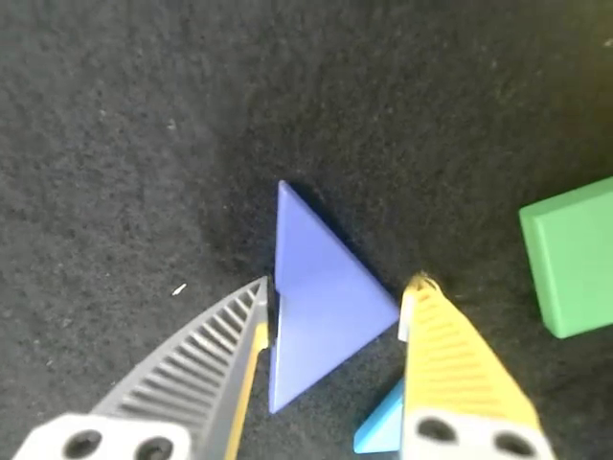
(1) Say the depth of the spot at pixel [145, 276]. I need it in inches.
Solution: About 5 inches
(2) Length of the straight line joining the spot at pixel [269, 411] and the spot at pixel [351, 69]? I need it in inches.
Solution: About 4 inches
(3) How far is the spot at pixel [578, 398] from where the picture was taken? I need it in inches.
Solution: About 5 inches
(4) How far is the spot at pixel [190, 158] from me, looking through this camera? I need it in inches.
Solution: About 4 inches
(5) What's the distance to the spot at pixel [431, 143] from the camera position? I need it in inches.
Solution: About 4 inches
(6) How much more depth does the spot at pixel [269, 411] have than the spot at pixel [251, 157]? I need it in inches.
Solution: About 1 inch
